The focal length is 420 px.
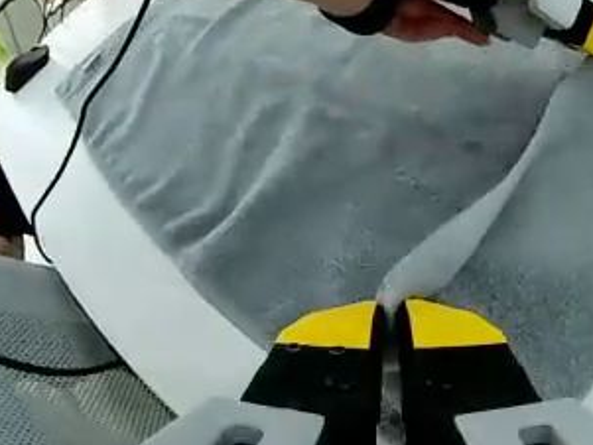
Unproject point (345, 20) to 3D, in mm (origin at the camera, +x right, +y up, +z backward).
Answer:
(21, 92, -174)

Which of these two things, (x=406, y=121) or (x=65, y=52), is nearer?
(x=406, y=121)

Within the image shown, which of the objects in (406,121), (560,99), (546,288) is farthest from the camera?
(406,121)

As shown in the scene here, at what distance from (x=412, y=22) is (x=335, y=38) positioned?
142 millimetres

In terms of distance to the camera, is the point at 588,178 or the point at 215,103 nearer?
the point at 588,178

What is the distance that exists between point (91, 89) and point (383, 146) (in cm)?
35.3

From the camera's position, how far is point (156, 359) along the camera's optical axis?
238 millimetres

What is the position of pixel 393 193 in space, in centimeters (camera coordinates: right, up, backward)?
(5.5, 1.6, -23.5)

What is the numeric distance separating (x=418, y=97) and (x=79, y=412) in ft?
1.041

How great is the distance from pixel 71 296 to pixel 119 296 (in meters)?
0.058

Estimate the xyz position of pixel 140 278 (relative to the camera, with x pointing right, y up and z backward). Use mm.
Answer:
(-106, -42, -270)

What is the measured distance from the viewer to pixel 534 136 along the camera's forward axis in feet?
0.653

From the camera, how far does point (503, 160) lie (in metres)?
0.220

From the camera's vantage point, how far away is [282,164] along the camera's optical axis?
0.892 feet

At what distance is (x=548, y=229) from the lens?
0.572 ft

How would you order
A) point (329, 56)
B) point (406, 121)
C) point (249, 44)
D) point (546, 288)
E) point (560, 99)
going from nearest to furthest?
point (546, 288)
point (560, 99)
point (406, 121)
point (329, 56)
point (249, 44)

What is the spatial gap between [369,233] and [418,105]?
0.324ft

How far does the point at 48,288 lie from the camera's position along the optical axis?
294 mm

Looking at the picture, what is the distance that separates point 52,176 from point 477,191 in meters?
0.383

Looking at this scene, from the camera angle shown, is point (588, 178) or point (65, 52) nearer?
point (588, 178)

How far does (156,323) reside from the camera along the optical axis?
0.250 metres

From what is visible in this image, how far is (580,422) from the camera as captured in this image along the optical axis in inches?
2.15

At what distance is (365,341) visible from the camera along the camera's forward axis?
0.096 m
